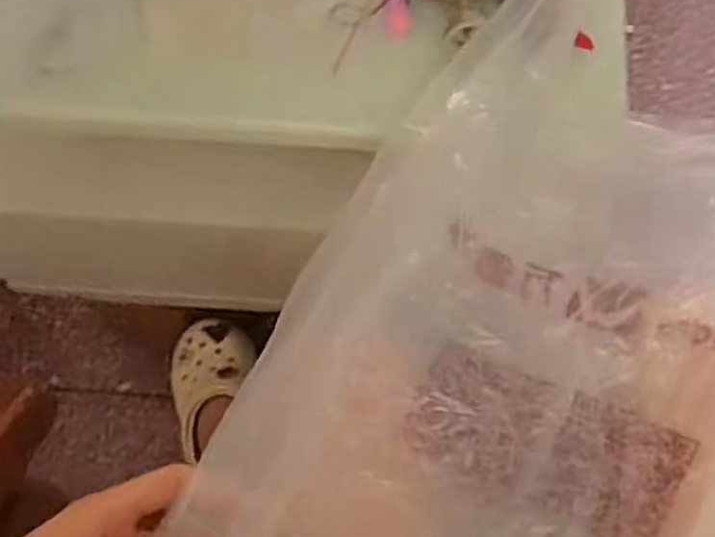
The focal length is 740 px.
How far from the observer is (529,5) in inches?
20.80

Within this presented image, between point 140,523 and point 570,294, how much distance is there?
0.26 meters

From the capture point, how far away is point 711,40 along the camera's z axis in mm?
1254

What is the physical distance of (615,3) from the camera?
57.8cm

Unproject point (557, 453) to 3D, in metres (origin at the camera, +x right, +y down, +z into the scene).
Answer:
(0.107, 0.099, 0.375)

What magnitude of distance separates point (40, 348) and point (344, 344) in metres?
0.78

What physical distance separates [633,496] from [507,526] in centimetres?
7.2

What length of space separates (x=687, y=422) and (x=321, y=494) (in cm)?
19.5

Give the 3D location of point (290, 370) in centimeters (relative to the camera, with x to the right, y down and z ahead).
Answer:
(-3.4, 5.6, 39.8)

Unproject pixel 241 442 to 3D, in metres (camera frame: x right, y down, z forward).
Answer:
(-0.058, 0.090, 0.382)

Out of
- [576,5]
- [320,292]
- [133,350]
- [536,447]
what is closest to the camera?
[536,447]

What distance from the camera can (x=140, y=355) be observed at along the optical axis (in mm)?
1043

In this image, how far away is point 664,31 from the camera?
4.175ft

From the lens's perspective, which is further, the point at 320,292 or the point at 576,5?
the point at 576,5

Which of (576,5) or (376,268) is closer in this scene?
(376,268)

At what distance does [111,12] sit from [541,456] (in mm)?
451

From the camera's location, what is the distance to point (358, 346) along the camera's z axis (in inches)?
15.85

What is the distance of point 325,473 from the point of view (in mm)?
367

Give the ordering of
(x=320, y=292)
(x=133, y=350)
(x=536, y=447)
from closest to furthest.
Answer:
(x=536, y=447) → (x=320, y=292) → (x=133, y=350)

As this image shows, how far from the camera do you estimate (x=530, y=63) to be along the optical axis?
1.695 feet

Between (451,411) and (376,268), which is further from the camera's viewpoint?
(376,268)

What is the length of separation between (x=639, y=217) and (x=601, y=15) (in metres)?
0.23

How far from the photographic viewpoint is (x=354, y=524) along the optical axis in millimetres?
359
